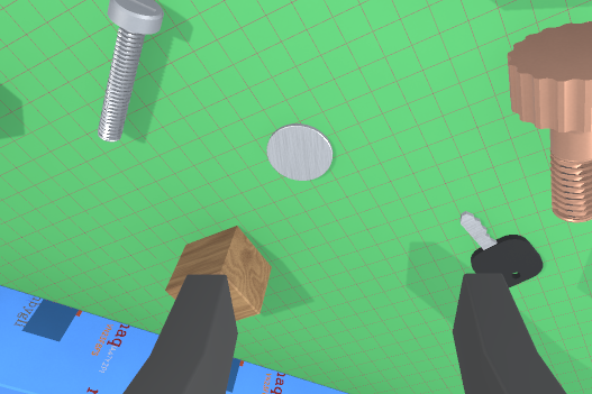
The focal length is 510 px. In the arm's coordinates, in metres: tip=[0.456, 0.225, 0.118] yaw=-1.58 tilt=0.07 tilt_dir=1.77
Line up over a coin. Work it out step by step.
Coin: at (299, 152)
Spot straight below the gripper: (359, 148)
Offset right in the picture ≈ -0.022 m
Offset up in the picture ≈ -0.001 m
Picture right, in the arm's axes = (cos(yaw), sin(yaw)) = (cos(-1.58), sin(-1.58)) = (-0.009, -1.000)
Picture up, in the arm's axes = (-sin(yaw), cos(yaw)) = (1.000, -0.009)
Move = offset right · picture right + offset up · picture up = -0.022 · (-0.009, -1.000) + (-0.001) · (1.000, -0.009) = (-0.001, 0.022) m
New position = tip + move = (0.456, 0.225) + (-0.001, 0.022) = (0.455, 0.247) m
Length of the move = √((-0.001)² + 0.022²) = 0.022 m
Already lined up (within 0.02 m)? 0.022 ≥ 0.02, so no
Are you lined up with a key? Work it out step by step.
Key: at (501, 254)
Spot straight below the gripper: (359, 148)
Offset right in the picture ≈ 0.061 m
Offset up in the picture ≈ -0.048 m
Picture right, in the arm's axes = (cos(yaw), sin(yaw)) = (cos(-1.58), sin(-1.58)) = (-0.009, -1.000)
Picture up, in the arm's axes = (-sin(yaw), cos(yaw)) = (1.000, -0.009)
Move = offset right · picture right + offset up · picture up = 0.061 · (-0.009, -1.000) + (-0.048) · (1.000, -0.009) = (-0.049, -0.061) m
New position = tip + move = (0.456, 0.225) + (-0.049, -0.061) = (0.407, 0.164) m
Length of the move = √((-0.049)² + (-0.061)²) = 0.078 m
Lined up (within 0.02 m)? 0.078 ≥ 0.02, so no
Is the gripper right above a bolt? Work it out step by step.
Bolt: at (580, 97)
Spot straight below the gripper: (359, 148)
Offset right in the picture ≈ 0.059 m
Offset up in the picture ≈ 0.044 m
Picture right, in the arm's axes = (cos(yaw), sin(yaw)) = (cos(-1.58), sin(-1.58)) = (-0.009, -1.000)
Picture up, in the arm's axes = (-sin(yaw), cos(yaw)) = (1.000, -0.009)
Move = offset right · picture right + offset up · picture up = 0.059 · (-0.009, -1.000) + 0.044 · (1.000, -0.009) = (0.043, -0.059) m
New position = tip + move = (0.456, 0.225) + (0.043, -0.059) = (0.499, 0.166) m
Length of the move = √(0.043² + (-0.059)²) = 0.073 m
Lined up (within 0.02 m)? 0.073 ≥ 0.02, so no
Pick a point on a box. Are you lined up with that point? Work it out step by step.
Box: at (101, 357)
Spot straight below the gripper: (359, 148)
Offset right in the picture ≈ -0.120 m
Offset up in the picture ≈ -0.110 m
Picture right, in the arm's axes = (cos(yaw), sin(yaw)) = (cos(-1.58), sin(-1.58)) = (-0.009, -1.000)
Picture up, in the arm's axes = (-sin(yaw), cos(yaw)) = (1.000, -0.009)
Move = offset right · picture right + offset up · picture up = -0.120 · (-0.009, -1.000) + (-0.110) · (1.000, -0.009) = (-0.109, 0.121) m
New position = tip + move = (0.456, 0.225) + (-0.109, 0.121) = (0.347, 0.346) m
Length of the move = √((-0.109)² + 0.121²) = 0.163 m
Lined up (within 0.02 m)? 0.163 ≥ 0.02, so no
